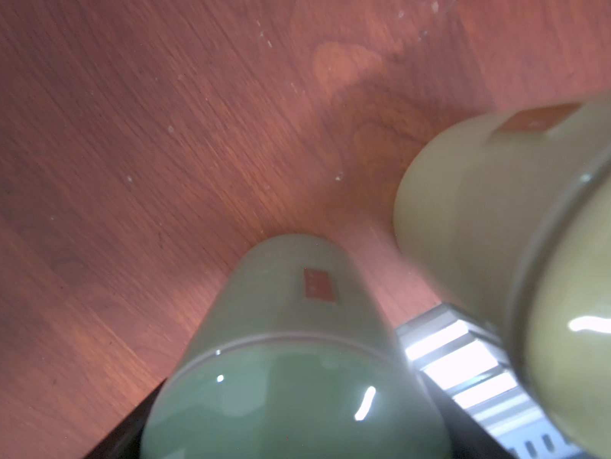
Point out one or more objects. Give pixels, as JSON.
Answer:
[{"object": "green tea canister", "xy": [284, 318]}]

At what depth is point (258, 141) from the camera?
0.401 ft

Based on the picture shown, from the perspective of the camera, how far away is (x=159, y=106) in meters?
0.12

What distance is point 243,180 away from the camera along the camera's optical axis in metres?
0.13

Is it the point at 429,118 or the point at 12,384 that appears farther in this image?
the point at 12,384

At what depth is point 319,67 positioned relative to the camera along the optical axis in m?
0.11

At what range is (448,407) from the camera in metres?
0.08

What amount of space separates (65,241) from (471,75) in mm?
215

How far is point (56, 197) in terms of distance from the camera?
5.07 inches

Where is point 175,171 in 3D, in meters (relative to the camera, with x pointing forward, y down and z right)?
(0.126, -0.027, -0.065)

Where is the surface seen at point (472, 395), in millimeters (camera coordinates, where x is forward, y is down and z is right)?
(161, 96, 104)

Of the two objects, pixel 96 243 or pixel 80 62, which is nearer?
pixel 80 62

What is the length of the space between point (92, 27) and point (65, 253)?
106mm

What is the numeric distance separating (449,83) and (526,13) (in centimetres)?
3.6

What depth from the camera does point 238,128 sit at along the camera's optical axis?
0.396 ft

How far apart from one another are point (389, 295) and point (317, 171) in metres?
0.08

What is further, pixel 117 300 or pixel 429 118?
pixel 117 300

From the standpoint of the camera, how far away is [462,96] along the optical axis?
0.385 feet
